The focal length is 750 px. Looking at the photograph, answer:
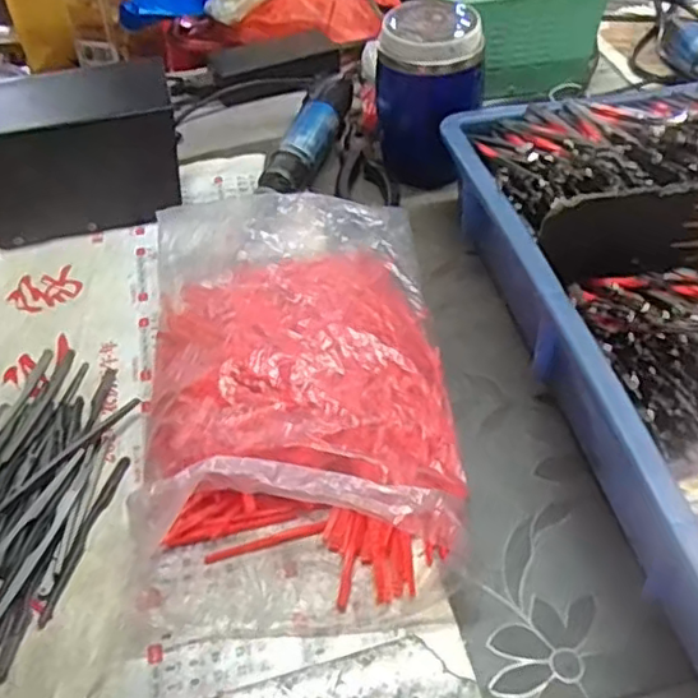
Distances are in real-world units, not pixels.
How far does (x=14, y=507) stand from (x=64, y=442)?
4.8 cm

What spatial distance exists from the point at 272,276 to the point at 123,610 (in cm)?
21.6

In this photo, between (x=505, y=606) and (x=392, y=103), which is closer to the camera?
(x=505, y=606)

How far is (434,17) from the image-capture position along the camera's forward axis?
22.93 inches

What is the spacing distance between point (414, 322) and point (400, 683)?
0.740ft

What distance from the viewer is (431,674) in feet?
1.096

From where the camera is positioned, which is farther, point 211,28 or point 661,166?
point 211,28

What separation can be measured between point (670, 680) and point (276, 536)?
0.202 metres

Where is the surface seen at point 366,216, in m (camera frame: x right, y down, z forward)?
(0.013, -0.097, 0.547)

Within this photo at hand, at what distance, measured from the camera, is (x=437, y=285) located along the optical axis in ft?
1.802

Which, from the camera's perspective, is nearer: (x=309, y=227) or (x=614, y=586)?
(x=614, y=586)

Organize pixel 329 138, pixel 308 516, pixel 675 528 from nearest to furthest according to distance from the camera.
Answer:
pixel 675 528
pixel 308 516
pixel 329 138

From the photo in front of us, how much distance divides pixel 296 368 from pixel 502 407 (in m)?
0.136

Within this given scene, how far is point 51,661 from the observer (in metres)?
0.372

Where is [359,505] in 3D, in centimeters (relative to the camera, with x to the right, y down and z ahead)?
(0.5, 7.3, 35.4)

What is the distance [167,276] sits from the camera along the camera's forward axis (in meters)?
0.543

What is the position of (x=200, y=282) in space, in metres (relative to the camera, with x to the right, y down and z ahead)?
(-0.099, -0.044, 0.499)

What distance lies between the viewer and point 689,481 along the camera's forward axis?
0.423 m

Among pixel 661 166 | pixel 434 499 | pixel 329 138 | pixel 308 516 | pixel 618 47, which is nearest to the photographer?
pixel 434 499

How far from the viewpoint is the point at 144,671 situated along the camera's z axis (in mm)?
365

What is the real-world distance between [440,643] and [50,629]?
0.195 m

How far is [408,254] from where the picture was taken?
1.773 ft

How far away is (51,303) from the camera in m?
0.562
